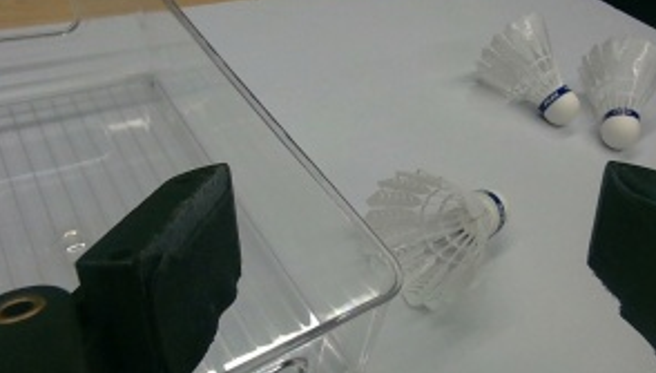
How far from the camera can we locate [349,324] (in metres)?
0.13

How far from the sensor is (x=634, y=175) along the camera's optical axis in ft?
0.28

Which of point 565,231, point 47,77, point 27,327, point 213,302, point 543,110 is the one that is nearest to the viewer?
point 27,327

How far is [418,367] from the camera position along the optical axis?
7.92 inches

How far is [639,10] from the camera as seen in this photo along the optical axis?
1.952 feet

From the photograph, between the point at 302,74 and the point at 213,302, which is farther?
the point at 302,74

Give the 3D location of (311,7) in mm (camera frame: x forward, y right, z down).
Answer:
(450, -13, -161)

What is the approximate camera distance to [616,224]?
0.09 metres

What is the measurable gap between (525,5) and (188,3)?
1.164ft

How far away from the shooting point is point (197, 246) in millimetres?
84

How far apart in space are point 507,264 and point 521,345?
48mm

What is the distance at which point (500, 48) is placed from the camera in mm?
347

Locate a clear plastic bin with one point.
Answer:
(43, 188)

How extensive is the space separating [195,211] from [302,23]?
367 mm

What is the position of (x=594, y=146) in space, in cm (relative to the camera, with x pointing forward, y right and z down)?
(34.1, 19.8, -3.0)

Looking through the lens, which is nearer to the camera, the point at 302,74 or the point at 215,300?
the point at 215,300

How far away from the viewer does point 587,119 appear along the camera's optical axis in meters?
0.37

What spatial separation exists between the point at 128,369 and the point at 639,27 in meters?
0.63
